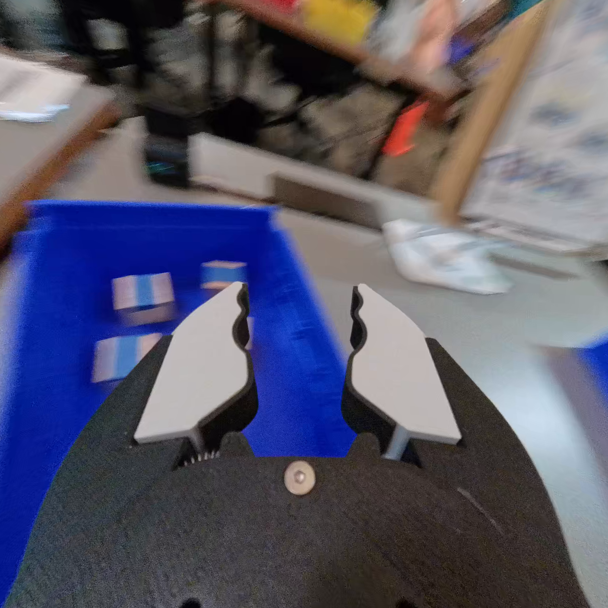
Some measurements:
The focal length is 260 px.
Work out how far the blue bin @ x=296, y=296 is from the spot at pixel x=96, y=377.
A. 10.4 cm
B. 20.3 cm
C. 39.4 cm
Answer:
B
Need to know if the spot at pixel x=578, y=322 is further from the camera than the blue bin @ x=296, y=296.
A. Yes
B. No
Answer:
A
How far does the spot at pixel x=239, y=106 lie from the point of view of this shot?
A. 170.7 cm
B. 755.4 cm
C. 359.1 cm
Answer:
A
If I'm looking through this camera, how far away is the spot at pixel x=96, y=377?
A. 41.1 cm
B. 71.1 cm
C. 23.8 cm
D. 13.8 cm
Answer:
C
